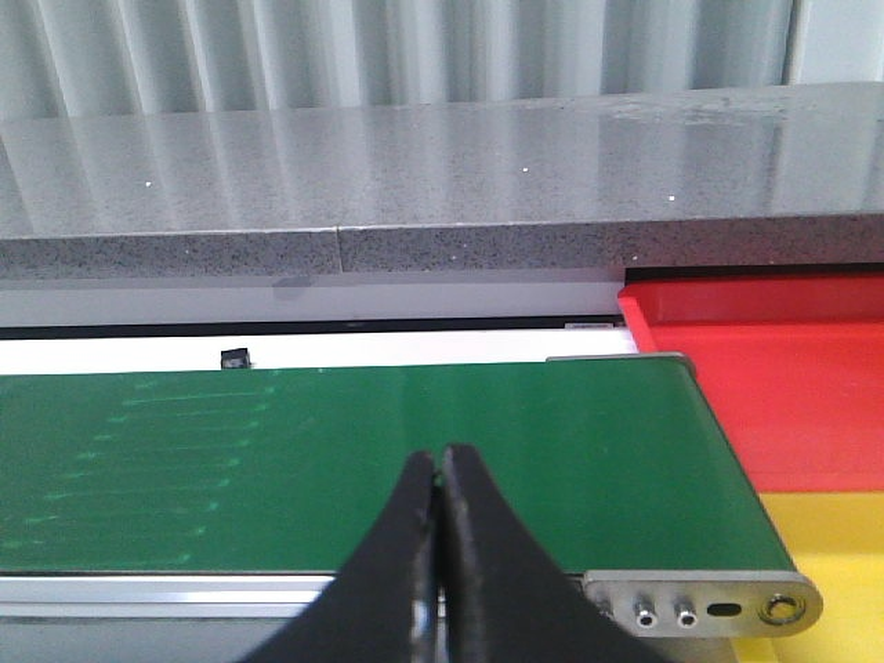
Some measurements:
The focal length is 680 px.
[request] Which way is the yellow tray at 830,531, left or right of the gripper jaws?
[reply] right
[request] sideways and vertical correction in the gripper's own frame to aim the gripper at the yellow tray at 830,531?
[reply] right 183 millimeters / down 140 millimeters
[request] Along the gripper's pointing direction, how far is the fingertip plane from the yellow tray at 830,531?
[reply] 174 millimeters
